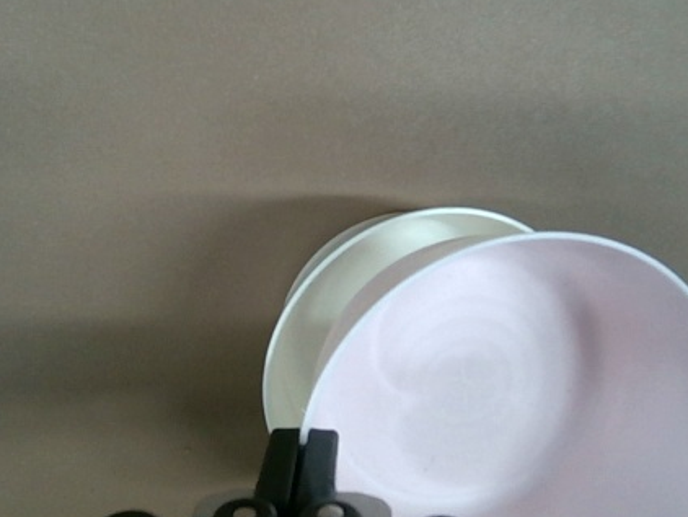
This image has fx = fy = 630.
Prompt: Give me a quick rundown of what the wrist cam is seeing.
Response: Two round bowls overlap at the lower right on a plain brownish surface, a pale pink one in front of a cream one. The black gripper fingers are at the bottom edge, at the rim of the pink bowl. The rest of the view is empty apart from soft shadows.

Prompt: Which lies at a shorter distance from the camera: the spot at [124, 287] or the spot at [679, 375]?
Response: The spot at [679, 375]

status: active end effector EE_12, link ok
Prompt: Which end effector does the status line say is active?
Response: The active end effector is EE_12.

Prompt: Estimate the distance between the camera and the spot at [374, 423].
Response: Roughly 0.204 m

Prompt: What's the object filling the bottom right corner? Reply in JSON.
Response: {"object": "bowl"}

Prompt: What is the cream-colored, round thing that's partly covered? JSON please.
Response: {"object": "bowl"}

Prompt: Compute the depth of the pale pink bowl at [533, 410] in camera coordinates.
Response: Roughly 0.211 m

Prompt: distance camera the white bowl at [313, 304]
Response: Roughly 0.231 m

